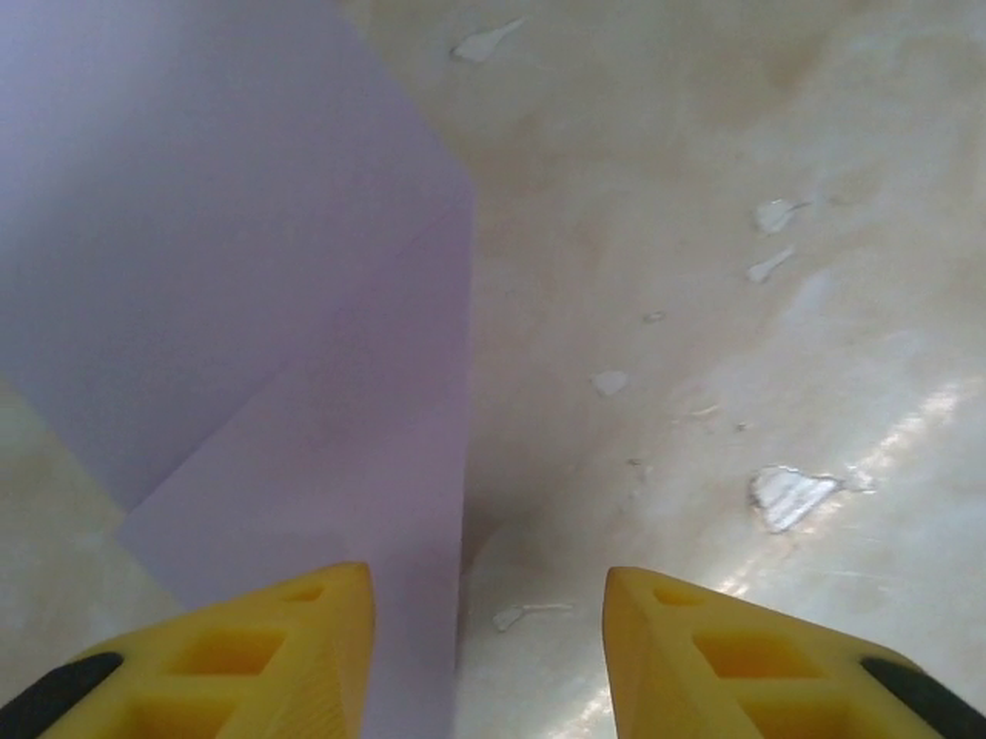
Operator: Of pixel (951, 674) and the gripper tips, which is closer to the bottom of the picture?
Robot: Pixel (951, 674).
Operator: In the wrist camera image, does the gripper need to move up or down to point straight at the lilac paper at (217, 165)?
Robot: Up.
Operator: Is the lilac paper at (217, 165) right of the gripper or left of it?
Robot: Left.
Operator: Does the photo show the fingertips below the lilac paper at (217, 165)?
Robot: Yes.
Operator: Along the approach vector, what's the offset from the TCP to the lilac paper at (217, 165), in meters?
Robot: Around 0.075 m.
